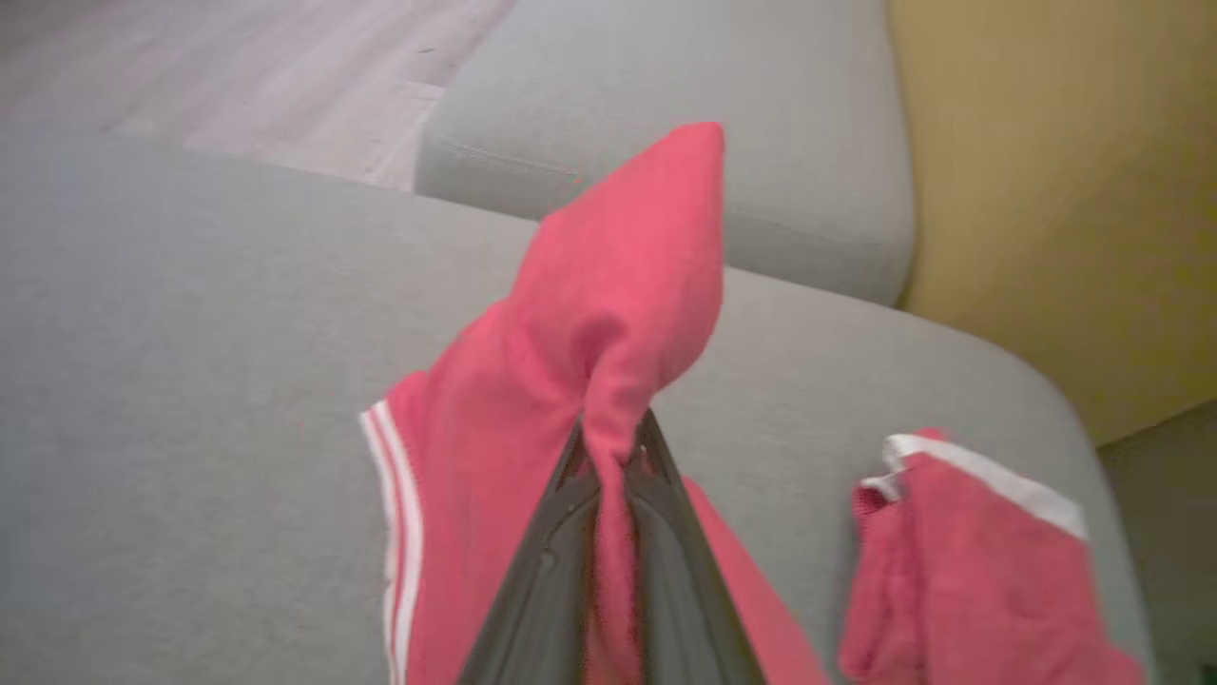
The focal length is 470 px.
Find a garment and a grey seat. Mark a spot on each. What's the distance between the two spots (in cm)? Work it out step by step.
Garment: at (974, 610), depth ≈ 20.1 cm
Grey seat: at (593, 72), depth ≈ 52.7 cm
Gap in the image plane ≈ 48.5 cm
Depth gap = 52.7 − 20.1 = 32.6 cm
Distance = √(gap in the image plane² + depth gap²) = √(48.5² + 32.6²) = 58.4 cm
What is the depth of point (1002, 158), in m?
0.415
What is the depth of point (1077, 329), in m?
0.393
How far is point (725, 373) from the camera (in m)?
0.315
